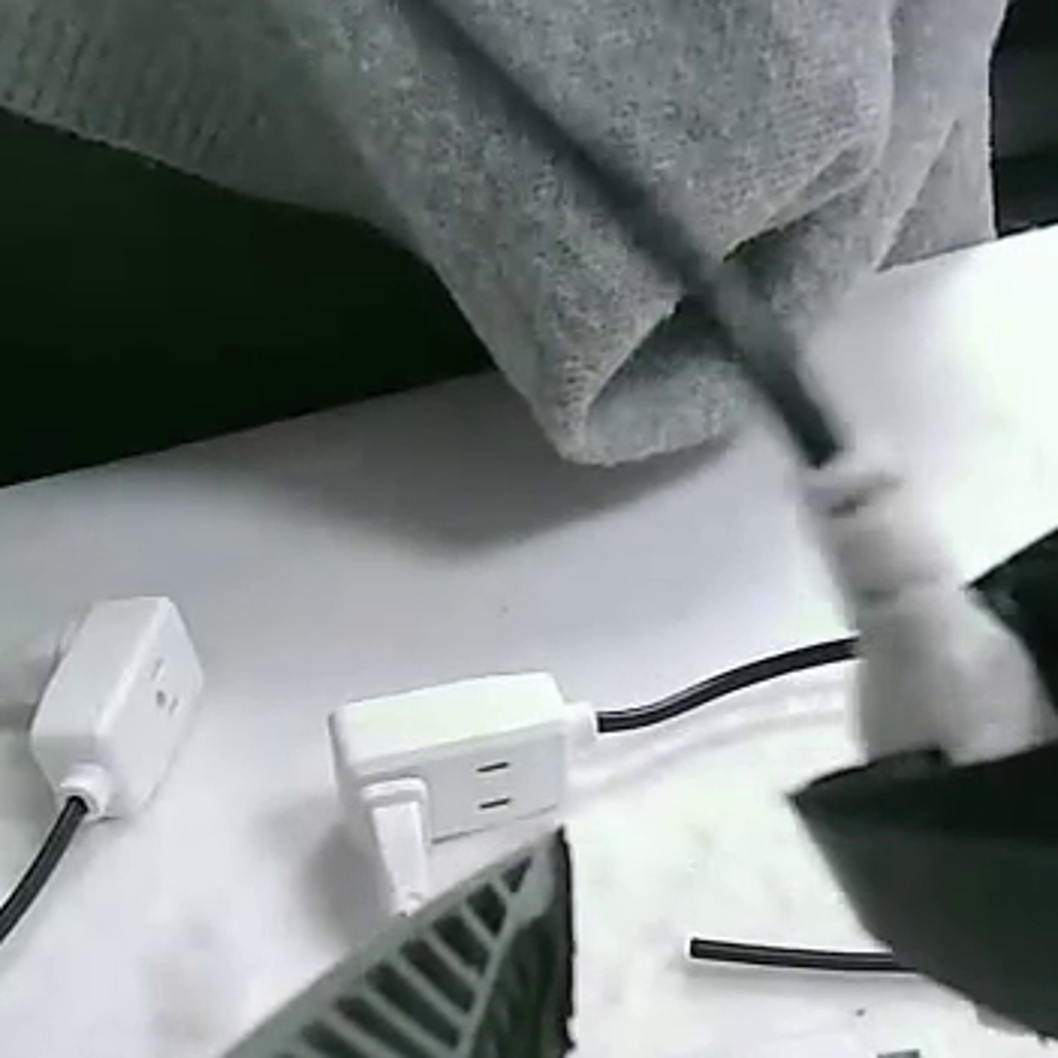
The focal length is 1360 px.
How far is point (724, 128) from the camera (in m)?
0.301
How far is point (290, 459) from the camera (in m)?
0.348
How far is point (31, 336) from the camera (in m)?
0.393
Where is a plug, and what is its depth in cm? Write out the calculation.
Location: (125, 691)
Edges: (71, 794), (174, 602)
Apparent span = √((174 − 71)² + (794 − 602)²) = 218 px
Real span ≈ 4.4 cm
Depth = focal length × real span / apparent span = 1360 × 4.4 / 218 = 27.4 cm
